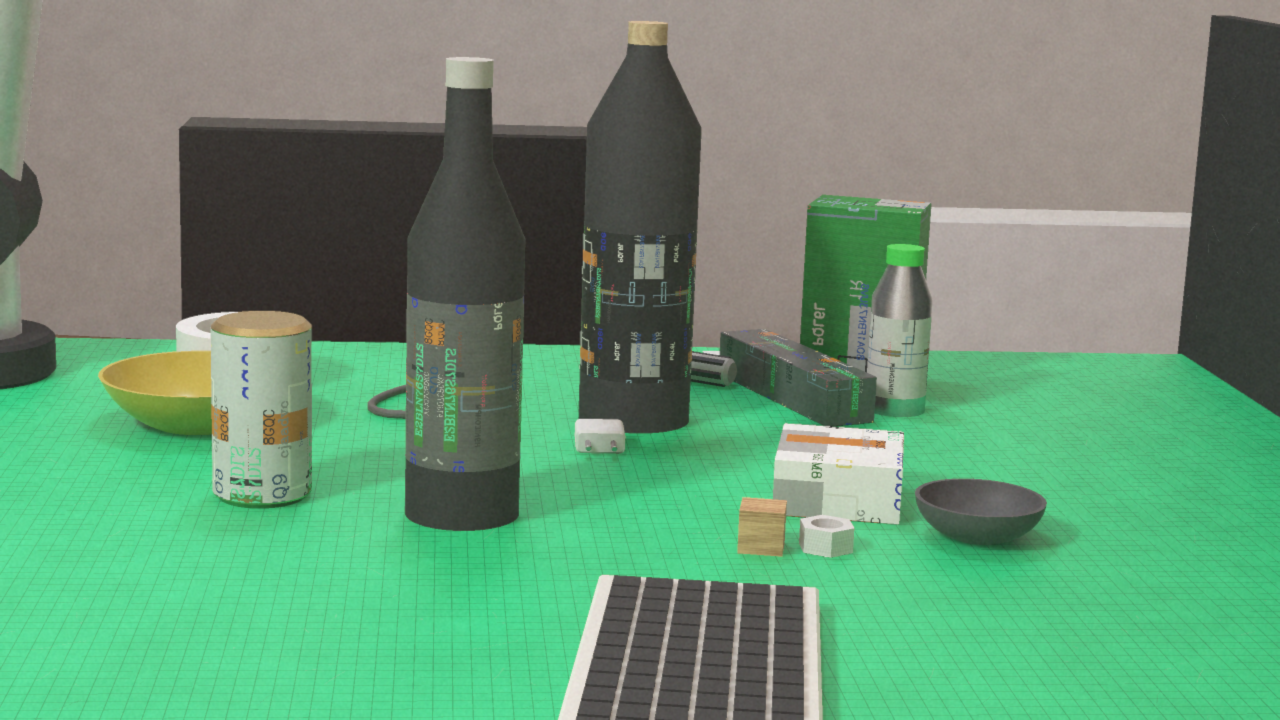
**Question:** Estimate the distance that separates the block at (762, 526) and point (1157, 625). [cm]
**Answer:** approximately 25 cm

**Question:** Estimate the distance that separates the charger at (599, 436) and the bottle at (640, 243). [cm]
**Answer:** approximately 15 cm

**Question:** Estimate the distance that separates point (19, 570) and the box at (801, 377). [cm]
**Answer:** approximately 66 cm

